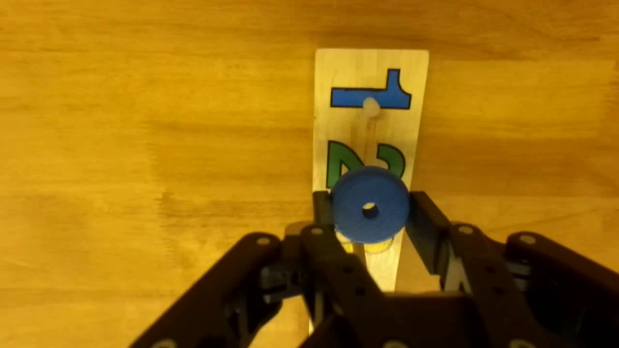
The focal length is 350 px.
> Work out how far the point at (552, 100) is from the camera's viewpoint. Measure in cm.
Somewhere near 18.0 centimeters.
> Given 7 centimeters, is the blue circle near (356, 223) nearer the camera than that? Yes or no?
no
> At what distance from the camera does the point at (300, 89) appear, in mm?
About 183 millimeters from the camera.
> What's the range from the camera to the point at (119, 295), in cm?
24.5 centimeters from the camera.
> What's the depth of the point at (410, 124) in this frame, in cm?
Roughly 18.6 centimeters.
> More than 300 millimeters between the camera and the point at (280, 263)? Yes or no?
no
